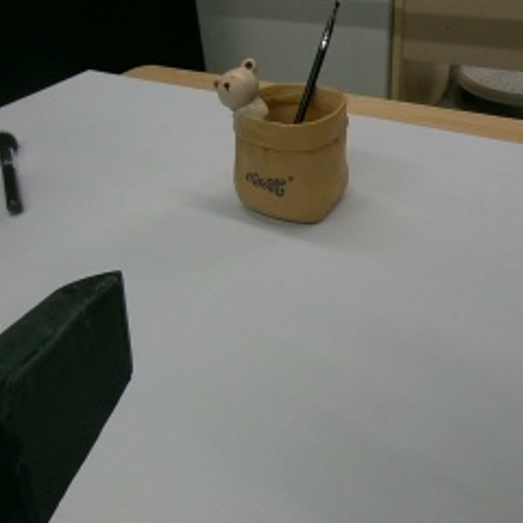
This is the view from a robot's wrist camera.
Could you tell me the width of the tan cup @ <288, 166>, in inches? About 2.9 inches
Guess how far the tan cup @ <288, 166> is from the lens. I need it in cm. About 30.9 centimeters
